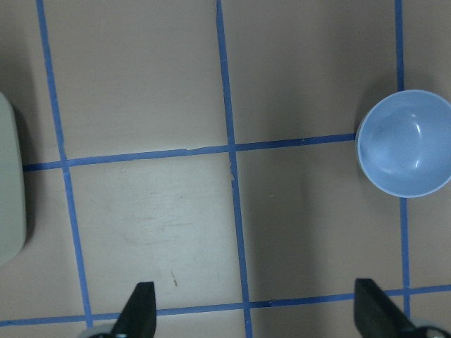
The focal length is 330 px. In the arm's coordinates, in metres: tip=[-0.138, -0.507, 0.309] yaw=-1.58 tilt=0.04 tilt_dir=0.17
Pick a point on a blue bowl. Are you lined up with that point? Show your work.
Blue bowl: pixel (403, 139)
Going straight down, the gripper lands at: (239, 195)
Gap right in the image ~ 0.230 m
Gap up in the image ~ 0.074 m
Image right, in the arm's axes = (cos(yaw), sin(yaw)) = (cos(-1.58), sin(-1.58)) = (-0.009, -1.000)
Image up, in the arm's axes = (-sin(yaw), cos(yaw)) = (1.000, -0.009)
Move = gap right * image right + gap up * image up = 0.230 * (-0.009, -1.000) + 0.074 * (1.000, -0.009) = (0.072, -0.231) m
Target = tip + move = (-0.138, -0.507) + (0.072, -0.231) = (-0.066, -0.738) m
Distance to move = sqrt(0.072**2 + (-0.231)**2) = 0.242 m
Lined up (within 0.02 m)? 0.242 >= 0.02, so no
